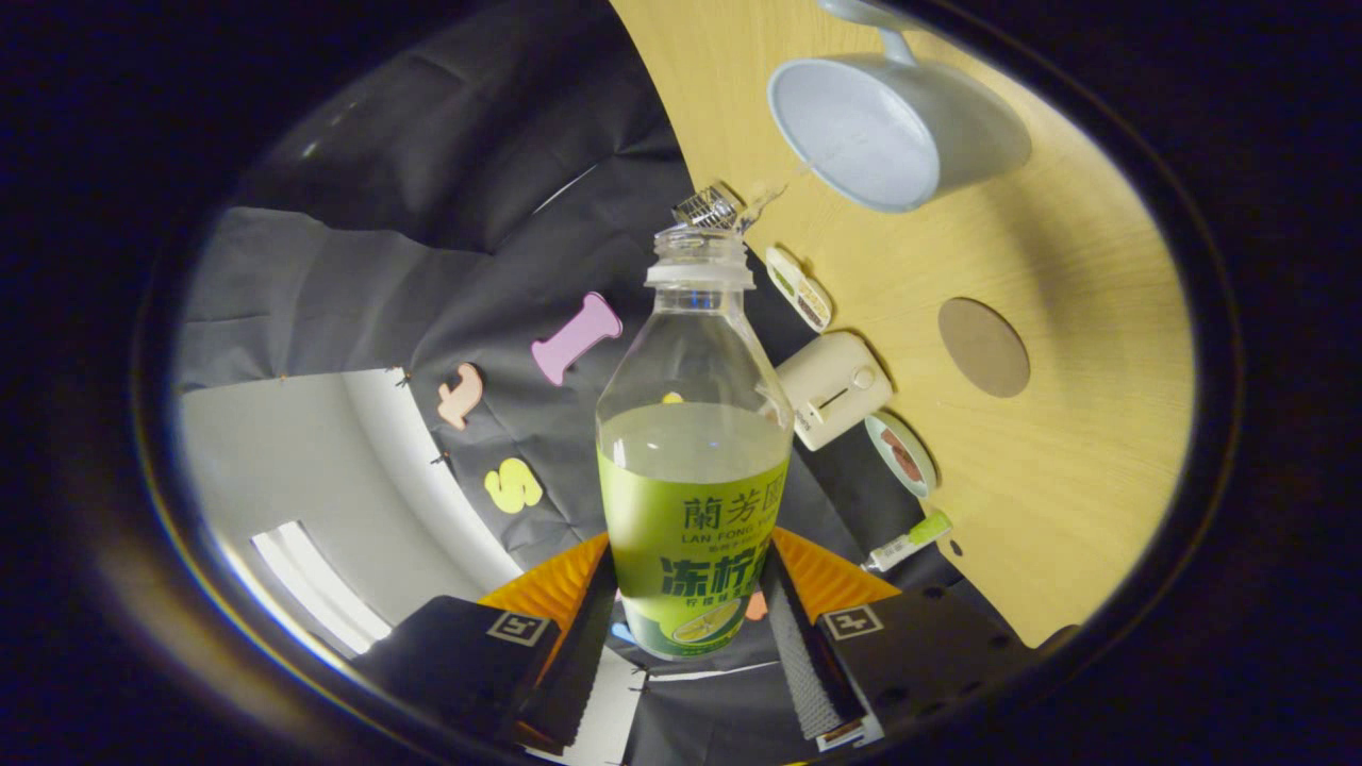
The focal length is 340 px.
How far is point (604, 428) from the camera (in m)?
0.09
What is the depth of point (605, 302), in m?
0.86
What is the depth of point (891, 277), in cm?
30.7
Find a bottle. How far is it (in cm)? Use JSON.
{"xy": [693, 408], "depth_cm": 8.4}
